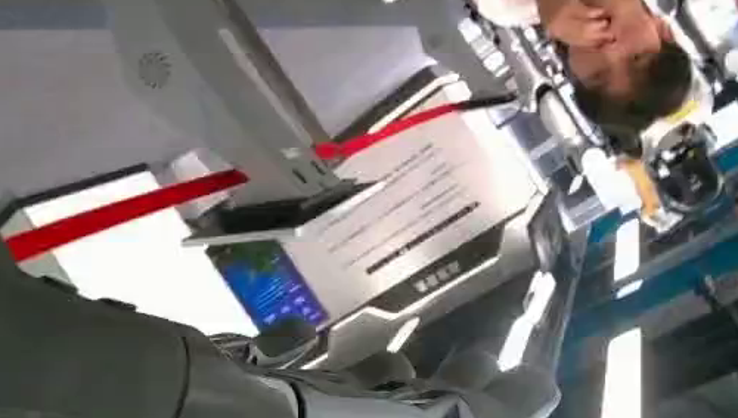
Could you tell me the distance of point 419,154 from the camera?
26.326ft

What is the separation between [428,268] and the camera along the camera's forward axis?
8.23 meters

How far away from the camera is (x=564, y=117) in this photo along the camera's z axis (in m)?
2.07

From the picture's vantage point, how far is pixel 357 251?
8.44 metres

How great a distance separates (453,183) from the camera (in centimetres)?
796.7

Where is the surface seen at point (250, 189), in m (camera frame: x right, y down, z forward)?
(-0.282, -0.046, 1.535)

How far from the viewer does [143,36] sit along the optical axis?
152.9 centimetres

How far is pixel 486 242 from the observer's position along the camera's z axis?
796.3 cm

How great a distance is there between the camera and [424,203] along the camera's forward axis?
8.09m

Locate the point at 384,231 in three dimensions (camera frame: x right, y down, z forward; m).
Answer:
(0.209, 0.284, 8.290)

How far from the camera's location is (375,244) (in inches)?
328.69
